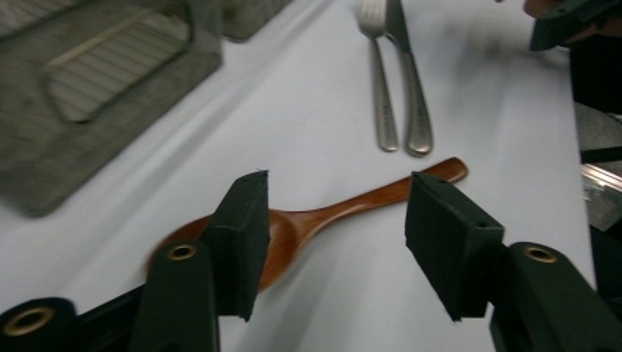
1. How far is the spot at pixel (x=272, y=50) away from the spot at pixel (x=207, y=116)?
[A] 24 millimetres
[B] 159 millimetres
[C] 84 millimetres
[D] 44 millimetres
C
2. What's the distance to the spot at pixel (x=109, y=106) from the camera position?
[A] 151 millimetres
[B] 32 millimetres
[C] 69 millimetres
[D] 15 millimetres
A
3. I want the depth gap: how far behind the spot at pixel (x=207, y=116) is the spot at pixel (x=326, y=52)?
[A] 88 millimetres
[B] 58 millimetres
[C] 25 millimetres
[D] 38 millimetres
B
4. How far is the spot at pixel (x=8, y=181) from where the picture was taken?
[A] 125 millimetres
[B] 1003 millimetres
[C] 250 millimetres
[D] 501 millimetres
A
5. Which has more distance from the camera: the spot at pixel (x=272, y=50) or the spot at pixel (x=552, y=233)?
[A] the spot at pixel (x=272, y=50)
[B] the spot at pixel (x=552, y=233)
A
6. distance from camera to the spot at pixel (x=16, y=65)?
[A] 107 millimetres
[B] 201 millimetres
A
